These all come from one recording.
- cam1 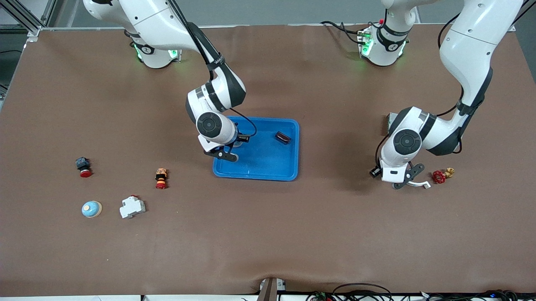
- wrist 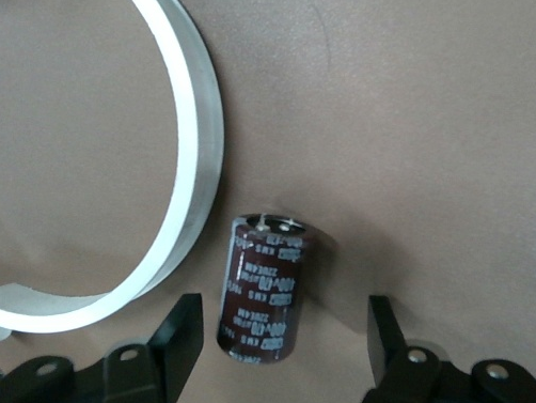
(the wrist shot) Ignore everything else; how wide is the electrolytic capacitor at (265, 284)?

roughly 26 mm

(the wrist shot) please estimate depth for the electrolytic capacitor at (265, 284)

roughly 133 mm

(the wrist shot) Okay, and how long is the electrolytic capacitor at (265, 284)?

roughly 50 mm

